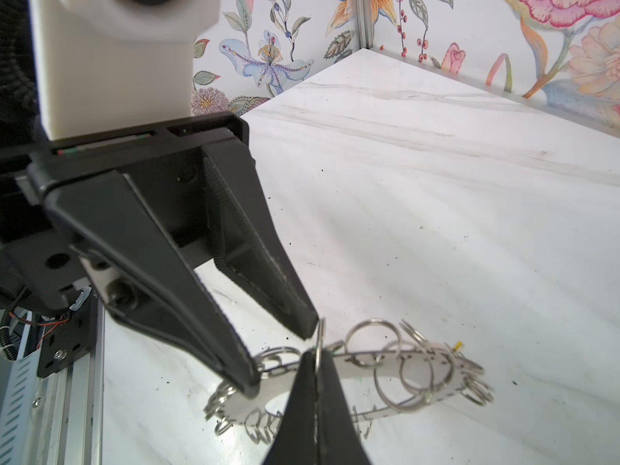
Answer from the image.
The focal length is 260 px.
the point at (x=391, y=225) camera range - 34.5 centimeters.
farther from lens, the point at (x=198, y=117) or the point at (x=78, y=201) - The point at (x=198, y=117).
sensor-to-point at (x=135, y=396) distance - 30.6 centimeters.
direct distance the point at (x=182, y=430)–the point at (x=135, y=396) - 7.8 centimeters.
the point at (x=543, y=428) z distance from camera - 20.8 centimeters.
